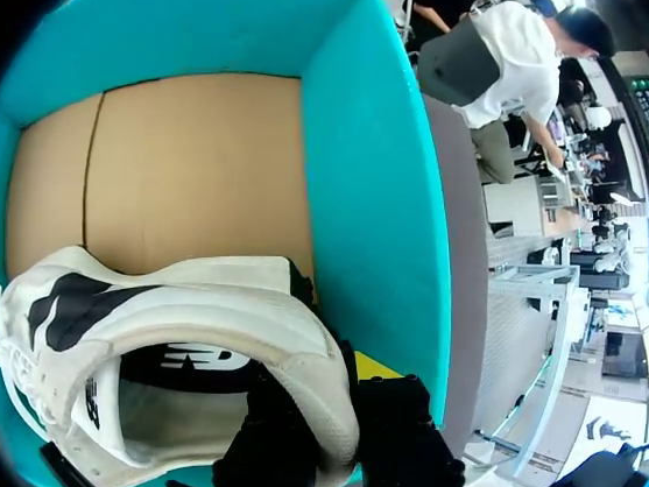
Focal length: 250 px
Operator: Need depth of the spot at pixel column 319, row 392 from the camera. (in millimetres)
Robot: 60 millimetres
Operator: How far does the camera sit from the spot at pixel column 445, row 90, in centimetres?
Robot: 71.4 centimetres
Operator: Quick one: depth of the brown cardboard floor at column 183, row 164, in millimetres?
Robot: 172 millimetres
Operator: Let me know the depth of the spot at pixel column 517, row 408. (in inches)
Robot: 88.7 inches
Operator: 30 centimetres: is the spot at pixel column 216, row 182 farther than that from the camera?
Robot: no
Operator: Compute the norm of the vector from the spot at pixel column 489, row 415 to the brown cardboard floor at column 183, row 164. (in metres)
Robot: 3.335 metres
